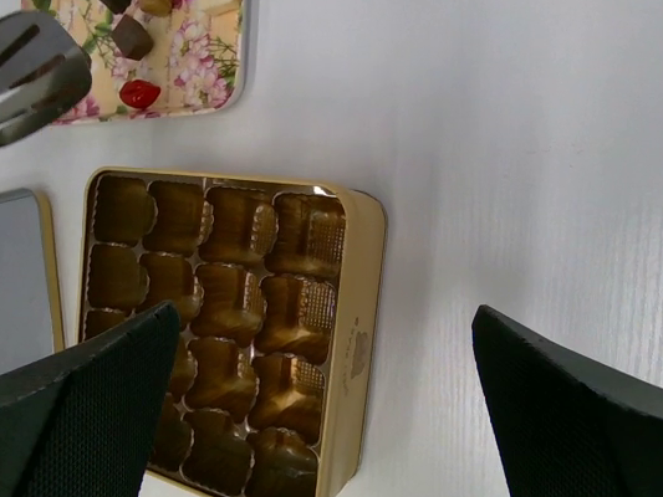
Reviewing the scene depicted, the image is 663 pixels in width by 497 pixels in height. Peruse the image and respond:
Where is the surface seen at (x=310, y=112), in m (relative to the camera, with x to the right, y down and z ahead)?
(-0.013, -0.084, 0.301)

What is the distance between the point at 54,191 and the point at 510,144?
35.2 cm

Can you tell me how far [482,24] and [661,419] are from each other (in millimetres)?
243

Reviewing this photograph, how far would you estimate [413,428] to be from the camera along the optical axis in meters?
0.28

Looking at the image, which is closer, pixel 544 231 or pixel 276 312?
pixel 544 231

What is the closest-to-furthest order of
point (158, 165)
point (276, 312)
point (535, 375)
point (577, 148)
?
point (535, 375) → point (577, 148) → point (276, 312) → point (158, 165)

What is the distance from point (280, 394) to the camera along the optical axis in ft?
0.95

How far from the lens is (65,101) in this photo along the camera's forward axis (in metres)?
0.23

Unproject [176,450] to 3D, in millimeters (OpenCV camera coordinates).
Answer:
(-93, 121, 289)

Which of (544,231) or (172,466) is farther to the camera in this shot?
(172,466)

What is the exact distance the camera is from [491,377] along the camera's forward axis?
0.434 ft

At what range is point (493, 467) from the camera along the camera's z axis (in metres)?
0.26

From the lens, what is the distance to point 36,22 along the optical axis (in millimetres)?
215

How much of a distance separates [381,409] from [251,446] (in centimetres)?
7.7

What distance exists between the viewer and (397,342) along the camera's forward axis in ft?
0.92

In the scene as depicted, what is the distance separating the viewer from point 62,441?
0.09 metres

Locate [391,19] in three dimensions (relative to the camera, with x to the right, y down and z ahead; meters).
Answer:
(0.034, -0.131, 0.280)

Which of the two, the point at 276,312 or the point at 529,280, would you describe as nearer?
the point at 529,280

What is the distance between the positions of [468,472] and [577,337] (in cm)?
9.6

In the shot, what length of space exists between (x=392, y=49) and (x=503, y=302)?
0.509 ft

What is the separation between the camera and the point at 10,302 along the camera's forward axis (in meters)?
0.42

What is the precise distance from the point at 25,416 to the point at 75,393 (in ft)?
0.05

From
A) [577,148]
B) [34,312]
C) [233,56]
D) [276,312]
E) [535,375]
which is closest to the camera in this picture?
[535,375]
